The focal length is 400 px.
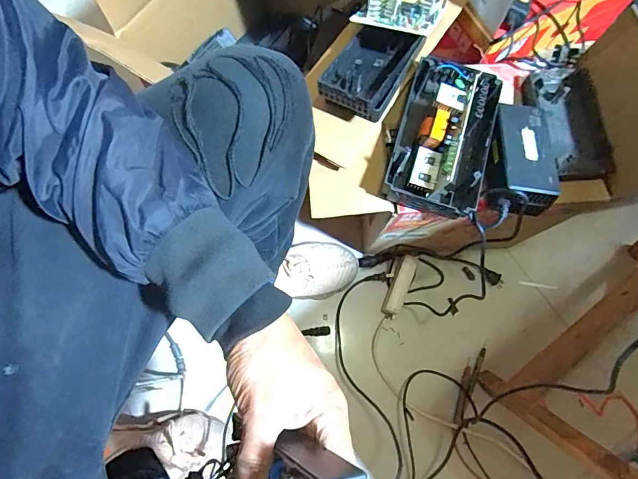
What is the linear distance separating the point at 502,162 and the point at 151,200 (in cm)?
46.2

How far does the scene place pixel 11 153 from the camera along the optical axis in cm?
27.0

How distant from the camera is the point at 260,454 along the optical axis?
25.0cm

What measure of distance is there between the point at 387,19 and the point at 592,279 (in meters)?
0.683

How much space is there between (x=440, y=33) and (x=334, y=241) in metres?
0.416

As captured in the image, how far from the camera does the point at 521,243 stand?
817 mm

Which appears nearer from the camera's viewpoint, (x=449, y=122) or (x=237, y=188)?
(x=237, y=188)

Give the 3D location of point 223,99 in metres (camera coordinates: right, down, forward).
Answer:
(-0.080, -0.118, 0.339)

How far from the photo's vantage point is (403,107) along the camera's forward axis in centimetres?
62.6

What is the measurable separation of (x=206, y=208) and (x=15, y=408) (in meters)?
0.208

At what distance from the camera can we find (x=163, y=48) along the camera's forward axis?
2.540 feet

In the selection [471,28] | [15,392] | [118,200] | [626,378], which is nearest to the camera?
[118,200]

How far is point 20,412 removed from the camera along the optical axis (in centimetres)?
30.3

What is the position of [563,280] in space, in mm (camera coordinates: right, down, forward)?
(504, 85, 838)

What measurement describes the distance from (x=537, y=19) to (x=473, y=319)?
0.539 metres

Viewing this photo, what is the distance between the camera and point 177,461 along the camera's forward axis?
24.08 inches

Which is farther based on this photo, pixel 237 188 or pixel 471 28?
pixel 471 28

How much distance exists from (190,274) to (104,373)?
0.135 meters

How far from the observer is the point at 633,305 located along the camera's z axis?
2.343 feet

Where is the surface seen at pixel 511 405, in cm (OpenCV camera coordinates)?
(33.2, 28.6, 69.8)

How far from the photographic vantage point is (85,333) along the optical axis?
330 mm

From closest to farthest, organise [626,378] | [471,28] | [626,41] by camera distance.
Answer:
[626,41] → [471,28] → [626,378]

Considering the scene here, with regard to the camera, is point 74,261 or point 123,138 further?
point 74,261
